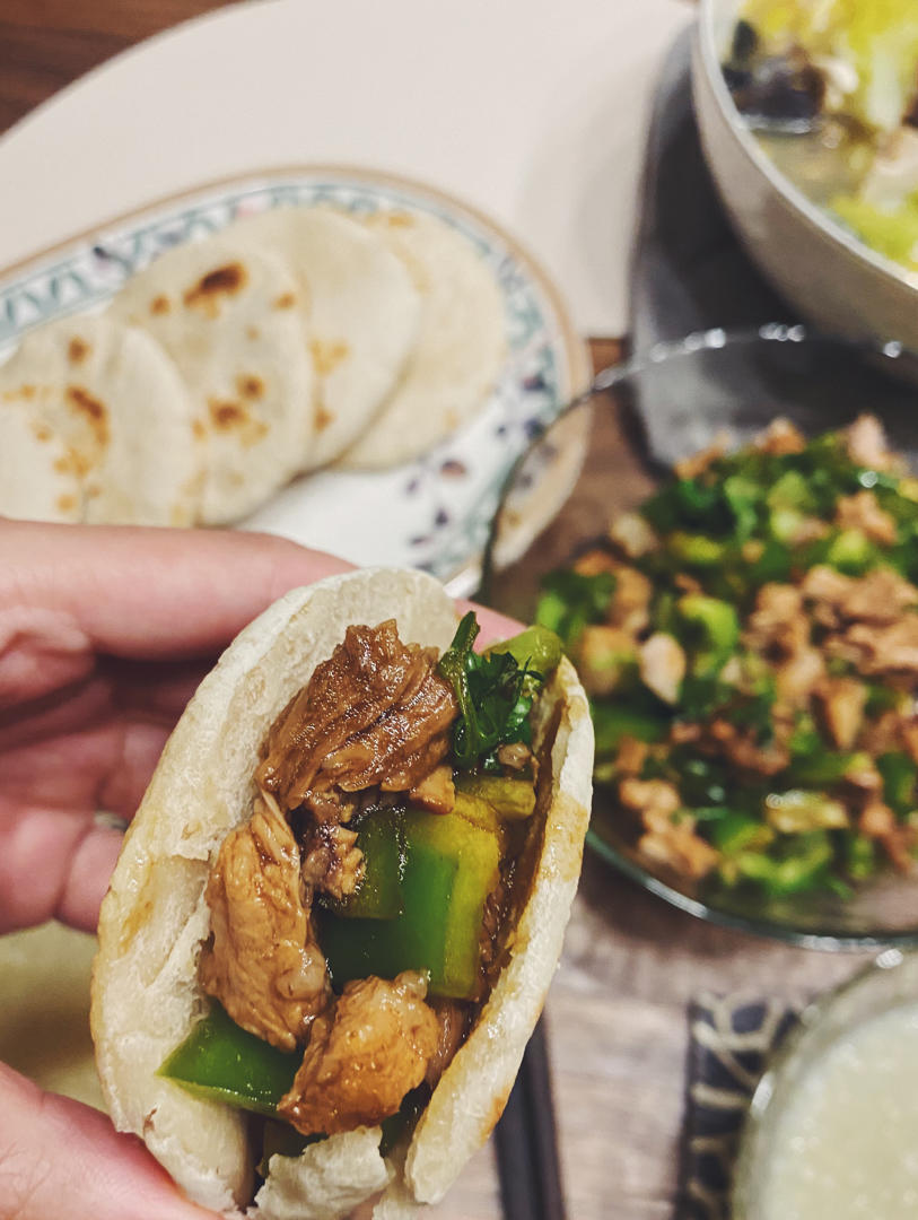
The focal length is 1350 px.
1. I'd like to know which is nearer the camera: the round flatbread at (232, 363) or the chopped meat at (261, 924).
the chopped meat
2. Along the viewing direction, how far away is the green pepper chunk at (427, 909)? Use cm.
roughly 22.4 centimetres
3. Check the photo: how much farther is the spot at pixel (418, 368) than the cilantro leaf at (487, 699)? Use cm.
roughly 15.0 centimetres
4. distance from camera to the spot at pixel (649, 375)? Use cm.
roughly 36.7 centimetres
5. Check: the spot at pixel (656, 208) nearer than 20 centimetres to camera?
nope
6. Can you measure the cilantro leaf at (487, 699) to the chopped meat at (261, 924)? Use cm.
roughly 5.6 centimetres
